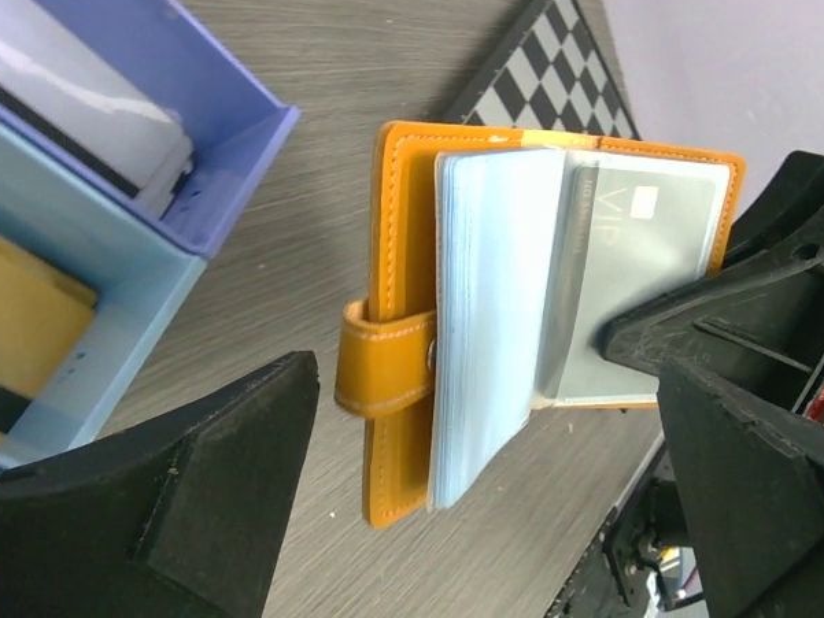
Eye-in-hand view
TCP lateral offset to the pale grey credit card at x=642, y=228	right: 2.1 inches
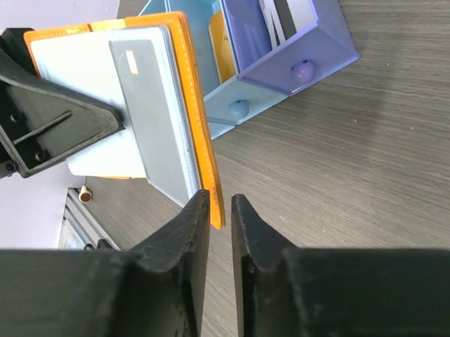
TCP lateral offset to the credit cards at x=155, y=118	left: 1.4 inches
